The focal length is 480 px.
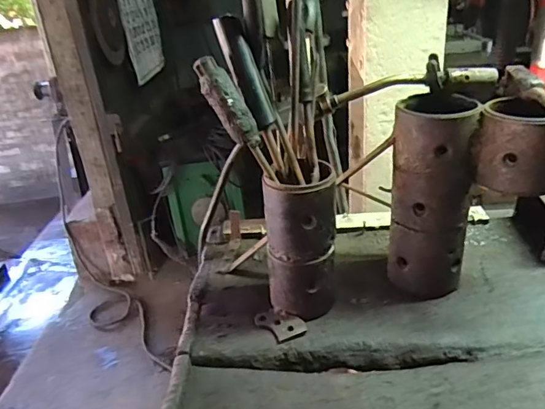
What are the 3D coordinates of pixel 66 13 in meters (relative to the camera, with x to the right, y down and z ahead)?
(-0.722, -0.670, 1.683)

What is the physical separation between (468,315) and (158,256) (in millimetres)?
1929

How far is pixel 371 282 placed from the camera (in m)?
0.632

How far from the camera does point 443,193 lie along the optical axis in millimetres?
530

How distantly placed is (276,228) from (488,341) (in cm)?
26.3

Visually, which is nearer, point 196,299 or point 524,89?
point 524,89

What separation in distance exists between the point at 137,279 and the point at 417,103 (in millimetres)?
1968

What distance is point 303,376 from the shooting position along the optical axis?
1.698 ft

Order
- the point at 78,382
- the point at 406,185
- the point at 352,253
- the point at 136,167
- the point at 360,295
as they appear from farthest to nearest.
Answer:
1. the point at 136,167
2. the point at 78,382
3. the point at 352,253
4. the point at 360,295
5. the point at 406,185

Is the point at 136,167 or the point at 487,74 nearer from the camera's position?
the point at 487,74

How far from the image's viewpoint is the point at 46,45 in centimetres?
177.9

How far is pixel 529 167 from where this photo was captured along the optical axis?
480 mm

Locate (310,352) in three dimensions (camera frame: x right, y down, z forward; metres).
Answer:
(0.044, 0.168, 0.545)

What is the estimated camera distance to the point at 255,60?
0.510m

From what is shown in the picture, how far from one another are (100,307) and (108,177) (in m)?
0.556

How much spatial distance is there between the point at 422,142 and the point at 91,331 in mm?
1797

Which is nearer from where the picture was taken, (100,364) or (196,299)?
(196,299)

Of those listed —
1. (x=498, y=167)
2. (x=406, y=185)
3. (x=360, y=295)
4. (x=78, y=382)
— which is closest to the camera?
(x=498, y=167)

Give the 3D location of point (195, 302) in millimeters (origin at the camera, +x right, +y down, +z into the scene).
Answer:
(-99, 126, 620)

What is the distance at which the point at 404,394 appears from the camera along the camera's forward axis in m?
0.479

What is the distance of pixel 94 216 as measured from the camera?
2.212 m

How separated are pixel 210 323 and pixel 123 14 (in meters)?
1.859

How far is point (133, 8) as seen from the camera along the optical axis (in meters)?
2.229
